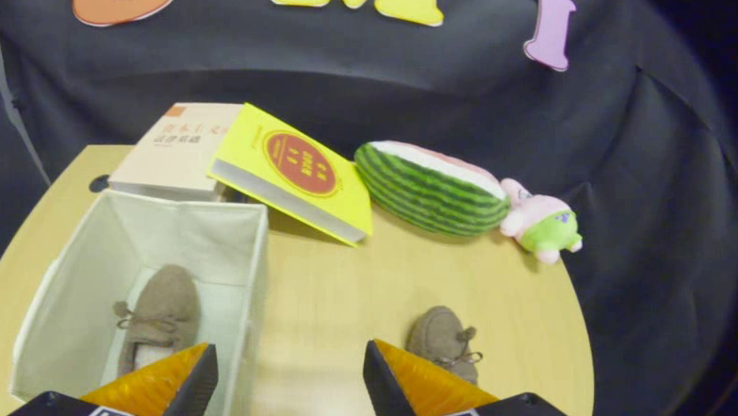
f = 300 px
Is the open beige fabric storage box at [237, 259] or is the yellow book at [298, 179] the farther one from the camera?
The yellow book.
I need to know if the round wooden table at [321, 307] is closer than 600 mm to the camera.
Yep.
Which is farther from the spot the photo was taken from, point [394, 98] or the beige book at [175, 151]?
Point [394, 98].
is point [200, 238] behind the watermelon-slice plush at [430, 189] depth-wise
Nope.
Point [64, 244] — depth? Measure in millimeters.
298 mm.
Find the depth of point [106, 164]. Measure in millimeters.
458 mm.
